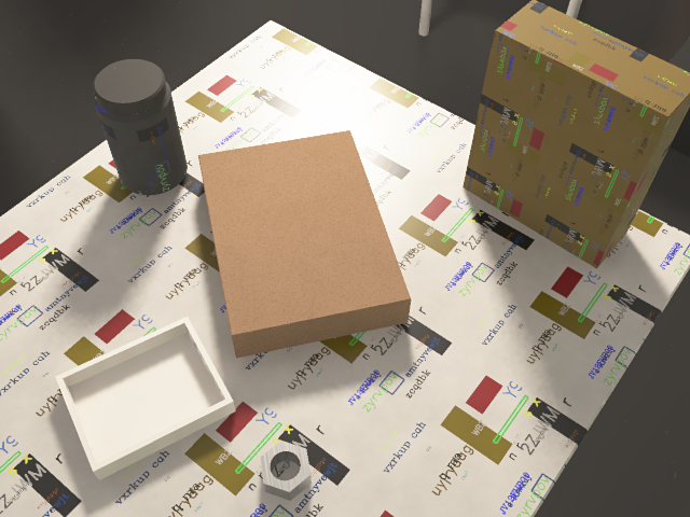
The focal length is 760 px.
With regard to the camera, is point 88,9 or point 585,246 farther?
point 88,9

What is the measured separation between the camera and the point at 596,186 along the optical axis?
697 millimetres

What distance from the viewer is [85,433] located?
0.643 m

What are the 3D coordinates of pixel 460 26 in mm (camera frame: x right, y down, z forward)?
(330, -662, 2170)

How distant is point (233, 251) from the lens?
28.46 inches

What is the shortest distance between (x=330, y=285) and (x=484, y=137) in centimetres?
21.8

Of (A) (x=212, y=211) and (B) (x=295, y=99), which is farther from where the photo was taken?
(B) (x=295, y=99)

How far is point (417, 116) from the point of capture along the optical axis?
89.5 cm

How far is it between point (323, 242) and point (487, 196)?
7.72 inches

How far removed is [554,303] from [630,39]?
5.453ft

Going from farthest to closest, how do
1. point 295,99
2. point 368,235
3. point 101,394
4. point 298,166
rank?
point 295,99, point 298,166, point 368,235, point 101,394

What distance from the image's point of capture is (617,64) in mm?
639

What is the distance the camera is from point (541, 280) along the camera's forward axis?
0.757 meters

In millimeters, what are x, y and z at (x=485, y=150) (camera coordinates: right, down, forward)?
(142, -109, 767)

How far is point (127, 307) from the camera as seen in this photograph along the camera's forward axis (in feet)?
2.403

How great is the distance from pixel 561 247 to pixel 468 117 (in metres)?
1.219

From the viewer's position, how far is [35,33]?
212.6cm
